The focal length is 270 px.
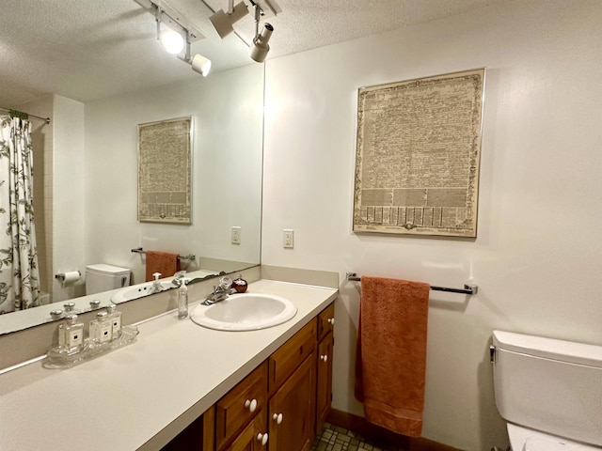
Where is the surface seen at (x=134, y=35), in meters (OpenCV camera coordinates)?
(-0.72, -0.82, 1.17)

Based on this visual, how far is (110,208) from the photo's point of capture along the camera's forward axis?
43.9 inches

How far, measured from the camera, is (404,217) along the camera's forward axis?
1457mm

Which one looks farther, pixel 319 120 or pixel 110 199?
pixel 319 120

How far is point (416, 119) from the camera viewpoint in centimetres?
142

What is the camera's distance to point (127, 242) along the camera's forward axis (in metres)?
1.19

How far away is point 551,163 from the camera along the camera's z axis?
121 cm

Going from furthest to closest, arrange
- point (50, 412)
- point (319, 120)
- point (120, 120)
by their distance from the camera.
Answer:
point (319, 120), point (120, 120), point (50, 412)

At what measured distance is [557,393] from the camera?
1.11 metres

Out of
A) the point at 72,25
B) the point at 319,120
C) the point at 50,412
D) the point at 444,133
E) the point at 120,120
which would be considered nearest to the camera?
the point at 50,412

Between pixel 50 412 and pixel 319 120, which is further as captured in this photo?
pixel 319 120

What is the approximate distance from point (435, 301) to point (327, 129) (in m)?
1.14

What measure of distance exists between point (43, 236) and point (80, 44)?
70 centimetres

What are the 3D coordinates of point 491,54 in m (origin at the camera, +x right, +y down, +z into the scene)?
(0.90, -0.81, 1.30)

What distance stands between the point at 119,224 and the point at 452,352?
170 centimetres

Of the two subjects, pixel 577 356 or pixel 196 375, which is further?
pixel 577 356

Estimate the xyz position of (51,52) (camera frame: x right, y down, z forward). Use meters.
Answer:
(-0.84, -0.58, 0.91)

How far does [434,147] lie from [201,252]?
4.53 ft

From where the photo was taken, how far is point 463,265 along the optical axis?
137 centimetres

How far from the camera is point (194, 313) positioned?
122 cm

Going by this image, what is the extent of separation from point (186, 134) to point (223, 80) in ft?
1.50

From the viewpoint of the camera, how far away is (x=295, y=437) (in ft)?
3.93

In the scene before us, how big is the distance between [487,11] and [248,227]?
170cm
